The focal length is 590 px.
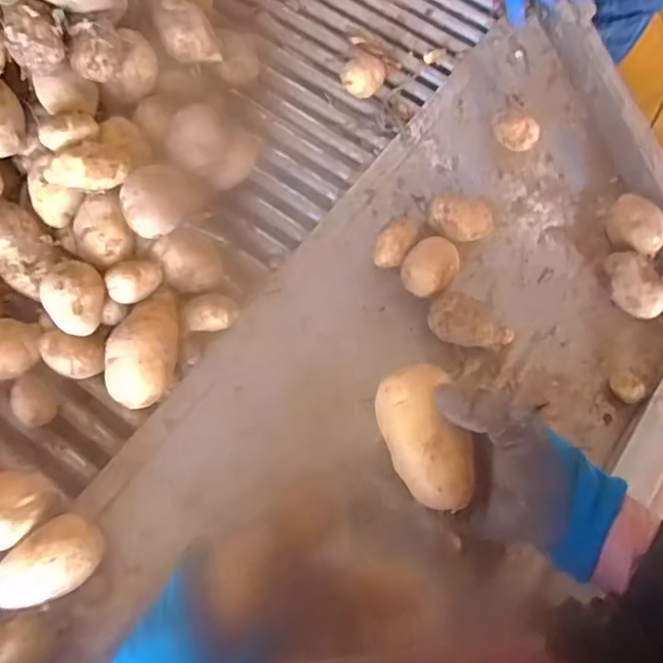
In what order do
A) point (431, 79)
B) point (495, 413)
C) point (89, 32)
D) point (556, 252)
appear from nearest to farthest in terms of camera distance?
point (495, 413) < point (89, 32) < point (556, 252) < point (431, 79)

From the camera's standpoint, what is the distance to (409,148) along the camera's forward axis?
0.672 meters

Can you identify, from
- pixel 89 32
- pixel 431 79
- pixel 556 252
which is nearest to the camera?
pixel 89 32

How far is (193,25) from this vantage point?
24.26 inches

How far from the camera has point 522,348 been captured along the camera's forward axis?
59.5cm

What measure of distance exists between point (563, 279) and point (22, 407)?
0.545m

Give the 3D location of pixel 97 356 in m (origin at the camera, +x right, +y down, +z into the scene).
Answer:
(-0.212, 0.023, 0.536)

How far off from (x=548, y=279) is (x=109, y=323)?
1.462 ft

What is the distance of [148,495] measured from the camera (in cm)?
52.2

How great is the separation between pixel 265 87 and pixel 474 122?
0.821 ft

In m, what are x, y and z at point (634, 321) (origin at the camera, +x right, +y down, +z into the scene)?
(0.308, -0.011, 0.605)

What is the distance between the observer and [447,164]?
0.669 metres

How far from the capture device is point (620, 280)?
595mm

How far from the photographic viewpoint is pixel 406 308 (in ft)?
1.988

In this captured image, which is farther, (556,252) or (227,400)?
(556,252)

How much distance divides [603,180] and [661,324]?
0.179 meters

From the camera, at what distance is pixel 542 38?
71.8 cm

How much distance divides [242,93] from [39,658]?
57.3cm

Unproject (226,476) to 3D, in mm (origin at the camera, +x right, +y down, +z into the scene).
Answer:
(-95, 130, 536)

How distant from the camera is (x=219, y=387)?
0.558m

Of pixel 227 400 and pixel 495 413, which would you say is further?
pixel 227 400

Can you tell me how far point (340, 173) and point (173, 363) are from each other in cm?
28.6

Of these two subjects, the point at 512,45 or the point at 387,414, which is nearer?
the point at 387,414
